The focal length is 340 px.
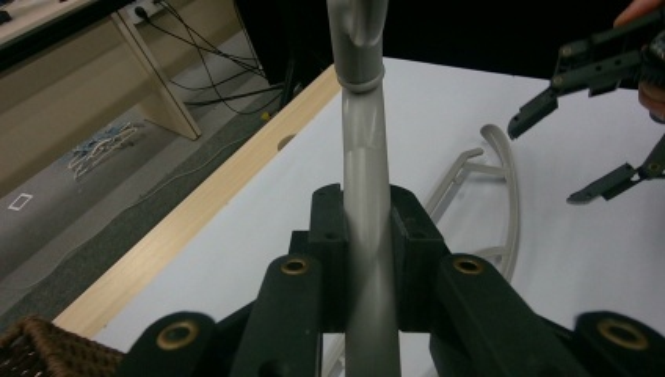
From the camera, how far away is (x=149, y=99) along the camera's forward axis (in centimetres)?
176.4

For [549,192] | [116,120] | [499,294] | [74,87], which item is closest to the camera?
[499,294]

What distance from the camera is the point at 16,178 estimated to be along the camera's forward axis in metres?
1.26

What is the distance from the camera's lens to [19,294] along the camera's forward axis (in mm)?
1347

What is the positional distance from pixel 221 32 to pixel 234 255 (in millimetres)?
1610

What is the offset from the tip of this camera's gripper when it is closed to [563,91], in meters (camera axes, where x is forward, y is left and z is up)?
(0.130, -0.157, 0.077)

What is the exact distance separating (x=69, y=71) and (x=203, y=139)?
2.032 feet

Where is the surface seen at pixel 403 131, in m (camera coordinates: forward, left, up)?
(0.493, -0.103, 0.083)

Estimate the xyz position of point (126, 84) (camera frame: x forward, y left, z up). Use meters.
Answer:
(1.449, 0.886, 0.449)

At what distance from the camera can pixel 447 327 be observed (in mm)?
72

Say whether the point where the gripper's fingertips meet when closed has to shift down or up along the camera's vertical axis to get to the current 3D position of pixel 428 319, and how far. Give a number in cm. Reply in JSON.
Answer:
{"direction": "down", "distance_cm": 2.4}

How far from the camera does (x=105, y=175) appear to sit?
5.781 ft

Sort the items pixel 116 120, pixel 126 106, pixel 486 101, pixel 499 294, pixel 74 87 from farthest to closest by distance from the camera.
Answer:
pixel 116 120, pixel 126 106, pixel 74 87, pixel 486 101, pixel 499 294

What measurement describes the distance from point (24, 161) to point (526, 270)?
5.393 ft

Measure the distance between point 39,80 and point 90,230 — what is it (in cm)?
64.7

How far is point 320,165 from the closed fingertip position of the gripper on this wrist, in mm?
374

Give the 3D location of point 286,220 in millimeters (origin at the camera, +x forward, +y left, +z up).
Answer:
(432, 59, -40)

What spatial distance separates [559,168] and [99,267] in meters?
1.57

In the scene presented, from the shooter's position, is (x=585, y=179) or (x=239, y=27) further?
(x=239, y=27)

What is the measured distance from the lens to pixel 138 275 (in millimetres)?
444

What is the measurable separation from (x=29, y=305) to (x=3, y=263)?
36.2 centimetres

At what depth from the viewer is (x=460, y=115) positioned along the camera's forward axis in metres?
0.49

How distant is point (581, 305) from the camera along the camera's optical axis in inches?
11.60

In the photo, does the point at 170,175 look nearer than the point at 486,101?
No

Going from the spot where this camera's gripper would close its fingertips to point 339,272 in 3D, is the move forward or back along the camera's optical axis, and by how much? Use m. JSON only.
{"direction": "back", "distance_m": 0.032}

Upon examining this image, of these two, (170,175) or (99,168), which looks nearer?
(170,175)

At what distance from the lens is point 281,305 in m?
0.06
